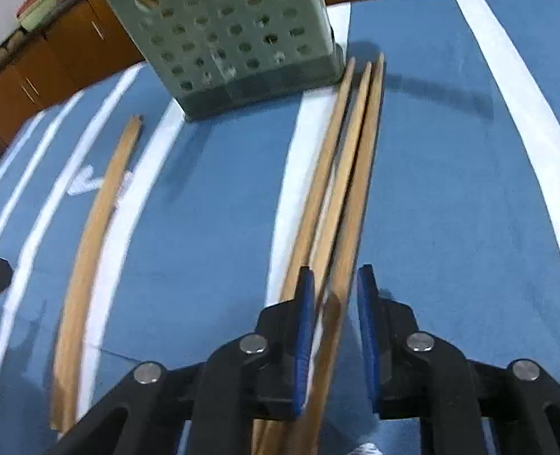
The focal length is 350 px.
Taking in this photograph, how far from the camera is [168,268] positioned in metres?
0.19

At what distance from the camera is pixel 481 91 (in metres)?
0.17

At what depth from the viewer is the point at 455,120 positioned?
17.1cm

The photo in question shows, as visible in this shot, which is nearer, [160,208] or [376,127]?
[376,127]

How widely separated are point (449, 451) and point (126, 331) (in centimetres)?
17.6

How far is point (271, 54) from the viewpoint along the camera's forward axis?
0.21 m

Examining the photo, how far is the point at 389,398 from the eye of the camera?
0.222ft

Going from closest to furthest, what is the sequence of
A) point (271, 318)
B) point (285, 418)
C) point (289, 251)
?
1. point (285, 418)
2. point (271, 318)
3. point (289, 251)

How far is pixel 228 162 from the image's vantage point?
21.8 centimetres

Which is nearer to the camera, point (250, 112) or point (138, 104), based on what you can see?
point (250, 112)

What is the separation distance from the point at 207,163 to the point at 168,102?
0.12 metres

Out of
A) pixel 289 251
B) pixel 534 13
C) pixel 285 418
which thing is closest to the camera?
pixel 285 418

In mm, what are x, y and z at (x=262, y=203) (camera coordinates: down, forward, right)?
(-13, 189, -9)

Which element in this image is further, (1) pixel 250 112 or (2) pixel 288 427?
(1) pixel 250 112

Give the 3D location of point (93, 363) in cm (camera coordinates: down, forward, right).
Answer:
(8.2, 17.5, -11.4)

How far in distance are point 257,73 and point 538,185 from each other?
0.19 meters

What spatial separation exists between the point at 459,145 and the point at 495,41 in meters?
0.12

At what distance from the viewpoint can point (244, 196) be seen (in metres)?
0.20

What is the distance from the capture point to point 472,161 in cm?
15.3

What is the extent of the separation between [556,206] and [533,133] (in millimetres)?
50

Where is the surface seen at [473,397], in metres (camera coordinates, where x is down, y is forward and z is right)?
(0.037, 0.058, 0.038)

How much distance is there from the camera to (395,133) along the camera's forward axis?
0.18 metres

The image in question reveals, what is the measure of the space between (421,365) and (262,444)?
0.260 ft
